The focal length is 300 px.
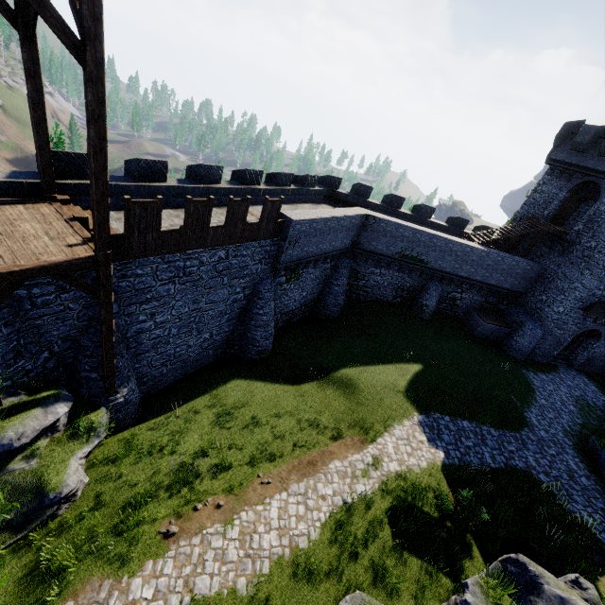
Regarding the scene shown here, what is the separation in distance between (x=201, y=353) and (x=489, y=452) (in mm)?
16045

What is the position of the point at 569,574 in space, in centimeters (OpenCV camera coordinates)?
(850, 865, 962)

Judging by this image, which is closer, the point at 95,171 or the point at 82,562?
the point at 95,171

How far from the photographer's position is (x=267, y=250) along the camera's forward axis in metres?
15.9

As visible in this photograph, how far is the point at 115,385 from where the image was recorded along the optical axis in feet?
38.1

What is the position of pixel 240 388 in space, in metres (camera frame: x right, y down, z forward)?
(-3.40, 4.69, 16.59)

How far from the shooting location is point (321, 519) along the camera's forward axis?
1062cm

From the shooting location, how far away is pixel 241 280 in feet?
51.7

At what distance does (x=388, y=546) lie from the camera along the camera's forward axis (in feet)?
34.6

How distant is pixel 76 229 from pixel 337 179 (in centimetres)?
1899

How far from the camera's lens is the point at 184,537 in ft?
30.1

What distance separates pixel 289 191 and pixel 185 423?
15.1m

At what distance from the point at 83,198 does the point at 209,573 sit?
13.3 meters

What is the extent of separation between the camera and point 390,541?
422 inches

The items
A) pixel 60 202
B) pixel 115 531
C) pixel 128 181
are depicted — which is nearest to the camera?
pixel 115 531

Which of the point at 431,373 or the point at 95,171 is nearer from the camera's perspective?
the point at 95,171

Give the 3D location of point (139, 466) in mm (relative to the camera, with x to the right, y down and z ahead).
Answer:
(-6014, 6049, 11156)

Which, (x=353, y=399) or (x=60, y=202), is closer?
(x=60, y=202)

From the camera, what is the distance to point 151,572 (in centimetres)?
827

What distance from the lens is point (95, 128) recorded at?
6.69m

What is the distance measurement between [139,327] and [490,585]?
14412 millimetres

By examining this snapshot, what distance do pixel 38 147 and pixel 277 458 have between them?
13.8m

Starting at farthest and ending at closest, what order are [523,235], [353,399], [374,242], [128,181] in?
1. [523,235]
2. [374,242]
3. [353,399]
4. [128,181]
